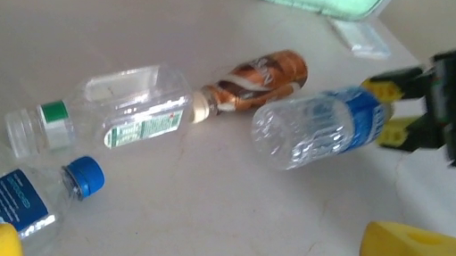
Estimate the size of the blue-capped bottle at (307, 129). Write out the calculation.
Physical size: about 14.3 cm
Endpoints: (253, 141), (391, 112)
Apparent size = sqrt((391 - 253)^2 + (141 - 112)^2) = 141 px
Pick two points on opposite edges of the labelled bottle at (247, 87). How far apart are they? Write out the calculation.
Physical size: about 5.3 cm
Endpoints: (240, 65), (254, 107)
Apparent size = sqrt((254 - 240)^2 + (107 - 65)^2) = 44 px
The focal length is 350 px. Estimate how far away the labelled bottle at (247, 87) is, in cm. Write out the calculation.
Depth = focal length * physical size / apparent size = 350 * 5.3 / 44 = 42.2 cm
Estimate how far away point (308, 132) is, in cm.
31.4
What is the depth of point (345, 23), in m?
0.668
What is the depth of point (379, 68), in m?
0.606
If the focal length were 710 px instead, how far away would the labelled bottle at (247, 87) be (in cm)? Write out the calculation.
Depth = focal length * physical size / apparent size = 710 * 5.3 / 44 = 85.5 cm
